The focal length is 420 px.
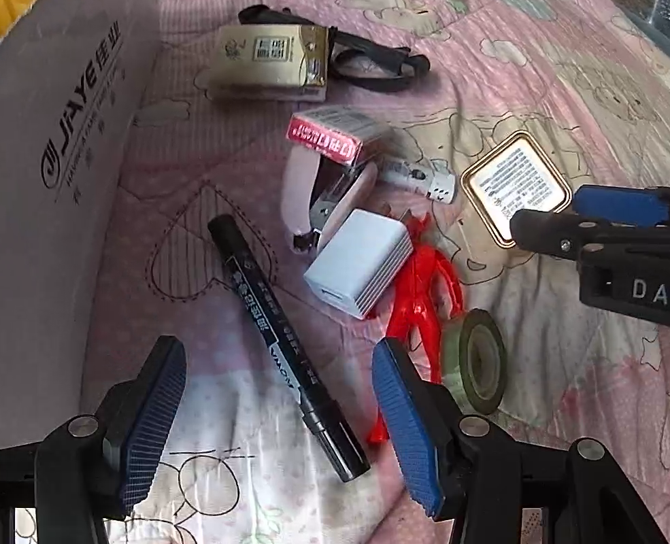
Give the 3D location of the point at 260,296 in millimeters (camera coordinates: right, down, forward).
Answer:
(-33, 11, 181)

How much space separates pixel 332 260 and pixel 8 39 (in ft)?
0.500

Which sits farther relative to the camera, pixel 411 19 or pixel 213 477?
pixel 411 19

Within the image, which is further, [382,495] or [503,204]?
[503,204]

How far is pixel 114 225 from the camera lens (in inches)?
7.63

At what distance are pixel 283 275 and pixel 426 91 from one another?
18.4 cm

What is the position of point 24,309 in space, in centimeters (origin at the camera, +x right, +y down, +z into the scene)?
(-9.7, 1.4, 10.6)

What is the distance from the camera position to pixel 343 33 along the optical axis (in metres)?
0.269

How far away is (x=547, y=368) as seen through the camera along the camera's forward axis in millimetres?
199

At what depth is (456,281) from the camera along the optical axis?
195 mm

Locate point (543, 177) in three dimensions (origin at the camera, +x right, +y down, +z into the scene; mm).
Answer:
(102, -43, 182)

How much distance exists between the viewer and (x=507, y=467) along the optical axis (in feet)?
0.226

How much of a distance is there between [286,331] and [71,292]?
92mm

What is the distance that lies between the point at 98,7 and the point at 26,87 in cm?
7.3

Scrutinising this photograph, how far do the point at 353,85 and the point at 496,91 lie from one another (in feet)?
0.416

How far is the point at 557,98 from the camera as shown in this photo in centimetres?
32.3

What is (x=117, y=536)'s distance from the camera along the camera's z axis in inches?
5.12

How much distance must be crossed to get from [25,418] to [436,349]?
6.27 inches

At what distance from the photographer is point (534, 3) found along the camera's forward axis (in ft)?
1.464

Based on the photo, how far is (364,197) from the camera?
0.212 metres

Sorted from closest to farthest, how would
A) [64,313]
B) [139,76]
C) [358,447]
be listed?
[64,313], [358,447], [139,76]

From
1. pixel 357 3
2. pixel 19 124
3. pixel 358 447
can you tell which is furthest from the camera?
pixel 357 3

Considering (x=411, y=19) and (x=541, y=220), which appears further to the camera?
(x=411, y=19)
